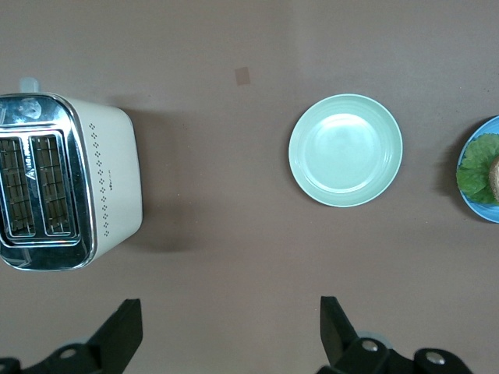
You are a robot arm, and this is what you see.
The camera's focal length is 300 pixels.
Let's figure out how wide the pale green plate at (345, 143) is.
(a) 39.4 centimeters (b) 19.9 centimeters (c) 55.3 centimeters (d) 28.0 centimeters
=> (b)
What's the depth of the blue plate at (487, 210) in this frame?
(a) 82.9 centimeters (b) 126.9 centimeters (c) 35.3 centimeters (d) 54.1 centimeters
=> (d)
